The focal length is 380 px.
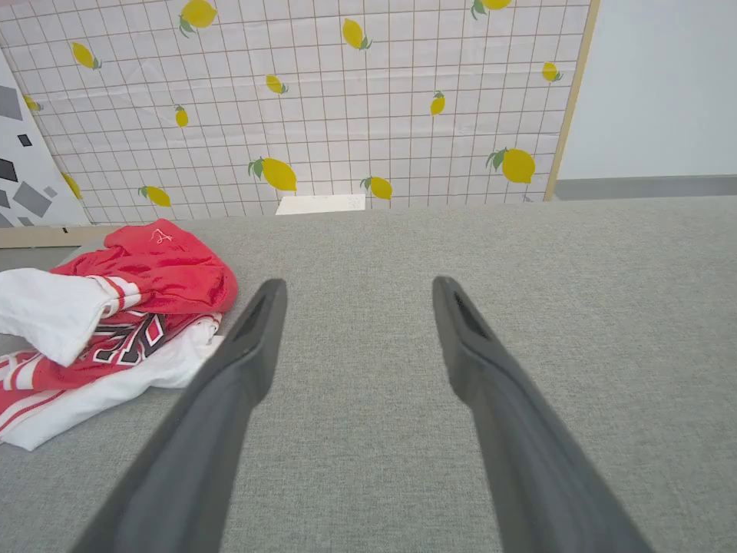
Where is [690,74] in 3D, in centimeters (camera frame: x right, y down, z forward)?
(81.8, -51.3, 93.9)

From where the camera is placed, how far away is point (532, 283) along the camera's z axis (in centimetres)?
31.8

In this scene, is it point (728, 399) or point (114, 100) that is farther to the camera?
point (114, 100)

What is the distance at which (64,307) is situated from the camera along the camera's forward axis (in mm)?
226

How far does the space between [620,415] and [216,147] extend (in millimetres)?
903

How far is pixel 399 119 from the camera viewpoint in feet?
2.721

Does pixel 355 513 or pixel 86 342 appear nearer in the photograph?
pixel 355 513

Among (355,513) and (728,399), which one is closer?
(355,513)

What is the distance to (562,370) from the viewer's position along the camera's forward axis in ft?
0.819

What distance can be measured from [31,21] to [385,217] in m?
0.881

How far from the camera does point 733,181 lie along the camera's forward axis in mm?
1126

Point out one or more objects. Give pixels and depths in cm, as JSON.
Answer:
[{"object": "garment", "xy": [110, 322], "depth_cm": 23.7}]

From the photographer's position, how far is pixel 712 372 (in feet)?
0.807

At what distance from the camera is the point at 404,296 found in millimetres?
310

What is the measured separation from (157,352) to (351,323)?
0.452 ft

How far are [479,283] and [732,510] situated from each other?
7.59 inches

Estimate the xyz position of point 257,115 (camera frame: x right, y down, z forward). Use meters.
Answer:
(-0.251, -0.366, 0.817)

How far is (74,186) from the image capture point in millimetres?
912
